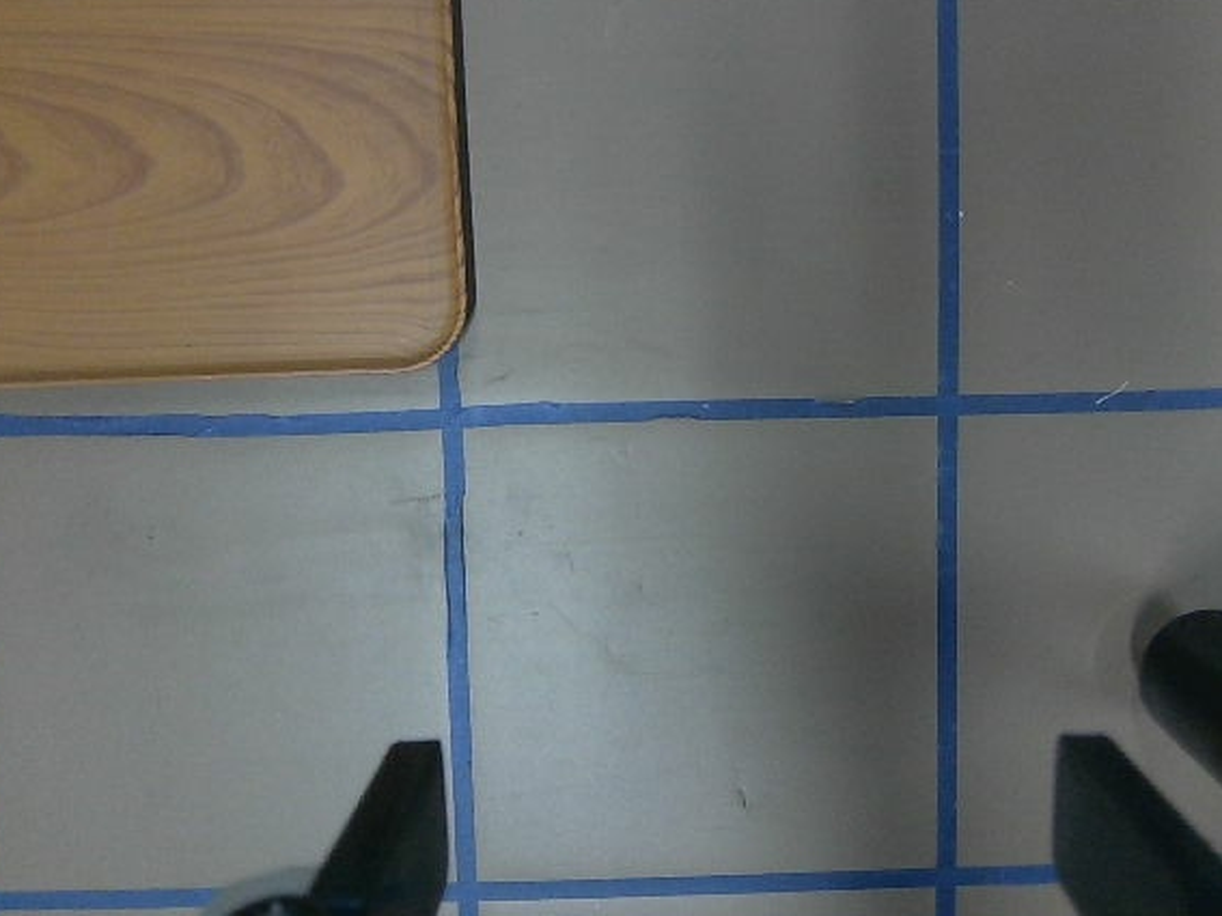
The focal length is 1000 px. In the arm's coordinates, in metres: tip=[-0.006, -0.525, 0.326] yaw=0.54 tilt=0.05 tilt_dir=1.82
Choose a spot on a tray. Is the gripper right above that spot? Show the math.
Tray: at (216, 117)
Going straight down, the gripper lands at: (682, 479)
Error right in the picture: about -0.218 m
Error up in the picture: about 0.176 m
Picture right, in the arm's axes = (cos(yaw), sin(yaw)) = (cos(0.54), sin(0.54)) = (0.858, 0.514)
Picture up, in the arm's axes = (-sin(yaw), cos(yaw)) = (-0.514, 0.858)
Move = error right * picture right + error up * picture up = -0.218 * (0.858, 0.514) + 0.176 * (-0.514, 0.858) = (-0.278, 0.039) m
New position = tip + move = (-0.006, -0.525) + (-0.278, 0.039) = (-0.284, -0.486) m
Distance to move = sqrt((-0.278)^2 + 0.039^2) = 0.281 m
Lined up (within 0.02 m)? 0.281 >= 0.02, so no
